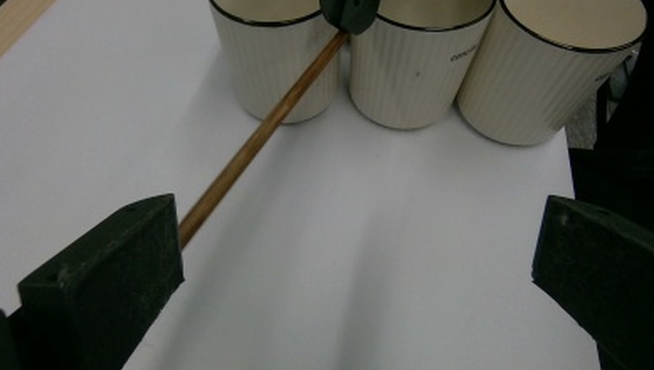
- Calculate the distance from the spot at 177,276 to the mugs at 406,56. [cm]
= 19.5
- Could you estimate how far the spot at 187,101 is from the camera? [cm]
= 30.7
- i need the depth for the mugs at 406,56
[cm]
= 22.7
